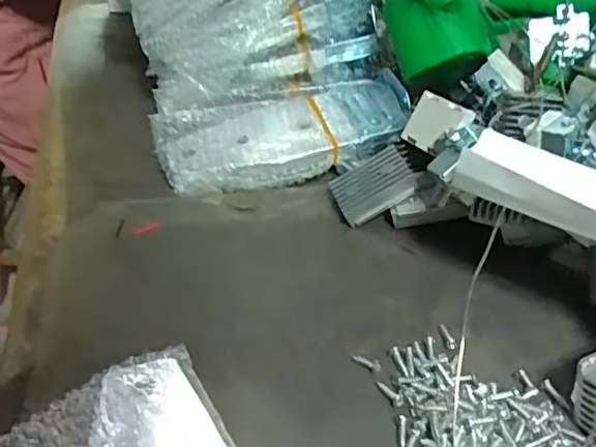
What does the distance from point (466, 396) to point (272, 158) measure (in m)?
0.179

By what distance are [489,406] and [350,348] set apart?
0.065m

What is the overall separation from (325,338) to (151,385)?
0.083 metres

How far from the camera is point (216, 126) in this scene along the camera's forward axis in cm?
39.6

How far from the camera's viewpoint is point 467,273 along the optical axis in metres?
0.323

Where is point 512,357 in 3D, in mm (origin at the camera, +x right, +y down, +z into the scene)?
(101, 63, 286)

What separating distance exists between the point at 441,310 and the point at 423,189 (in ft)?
0.259

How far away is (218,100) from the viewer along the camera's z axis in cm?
41.5

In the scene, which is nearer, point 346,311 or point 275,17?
point 346,311

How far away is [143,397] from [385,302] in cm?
12.7

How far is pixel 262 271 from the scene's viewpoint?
31.5cm

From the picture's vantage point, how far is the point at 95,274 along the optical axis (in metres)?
0.319

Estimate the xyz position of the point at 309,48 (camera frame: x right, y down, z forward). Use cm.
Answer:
(0.8, -12.1, 41.9)

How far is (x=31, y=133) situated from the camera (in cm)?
85.5

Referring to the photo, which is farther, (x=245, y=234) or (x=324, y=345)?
(x=245, y=234)

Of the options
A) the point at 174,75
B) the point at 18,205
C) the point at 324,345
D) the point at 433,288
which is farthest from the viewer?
the point at 18,205

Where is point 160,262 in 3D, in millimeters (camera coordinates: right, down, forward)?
(-74, 21, 327)

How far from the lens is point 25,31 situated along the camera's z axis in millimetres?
800

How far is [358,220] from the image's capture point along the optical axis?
347mm

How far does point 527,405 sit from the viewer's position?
0.258m

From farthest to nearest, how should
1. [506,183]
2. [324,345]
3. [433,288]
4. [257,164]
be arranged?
[257,164], [433,288], [324,345], [506,183]

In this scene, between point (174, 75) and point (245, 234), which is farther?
point (174, 75)
